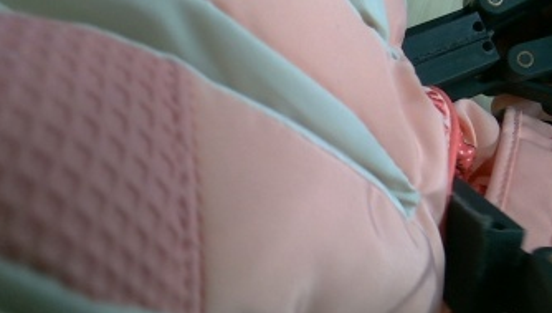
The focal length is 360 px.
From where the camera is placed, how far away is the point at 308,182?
6.6 centimetres

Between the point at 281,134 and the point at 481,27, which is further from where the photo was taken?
the point at 481,27

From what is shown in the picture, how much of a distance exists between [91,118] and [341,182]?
44 millimetres

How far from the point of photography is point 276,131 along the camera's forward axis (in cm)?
6.5

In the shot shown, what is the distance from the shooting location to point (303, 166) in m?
0.066

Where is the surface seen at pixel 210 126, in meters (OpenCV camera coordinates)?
(-0.011, -0.005, 0.059)

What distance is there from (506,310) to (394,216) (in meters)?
0.032

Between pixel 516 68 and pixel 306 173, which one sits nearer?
pixel 306 173

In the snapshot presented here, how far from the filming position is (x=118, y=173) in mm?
52

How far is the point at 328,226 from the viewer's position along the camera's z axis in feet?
0.222

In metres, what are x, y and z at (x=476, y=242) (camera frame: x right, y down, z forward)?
(0.042, 0.018, 0.073)

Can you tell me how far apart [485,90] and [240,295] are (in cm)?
10.0

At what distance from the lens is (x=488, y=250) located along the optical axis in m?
0.071

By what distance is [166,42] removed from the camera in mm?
58

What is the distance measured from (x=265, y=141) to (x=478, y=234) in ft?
0.161

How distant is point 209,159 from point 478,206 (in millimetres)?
60

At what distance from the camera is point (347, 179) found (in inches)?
2.78

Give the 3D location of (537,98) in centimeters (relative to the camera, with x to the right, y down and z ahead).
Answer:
(8.4, -1.9, 11.2)

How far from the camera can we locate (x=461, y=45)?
0.107 m

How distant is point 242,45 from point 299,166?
2.3 centimetres

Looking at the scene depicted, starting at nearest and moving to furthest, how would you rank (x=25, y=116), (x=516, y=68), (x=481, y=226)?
(x=25, y=116) → (x=481, y=226) → (x=516, y=68)

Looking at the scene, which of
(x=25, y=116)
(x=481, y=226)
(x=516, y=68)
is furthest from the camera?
(x=516, y=68)

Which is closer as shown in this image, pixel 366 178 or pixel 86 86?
pixel 86 86
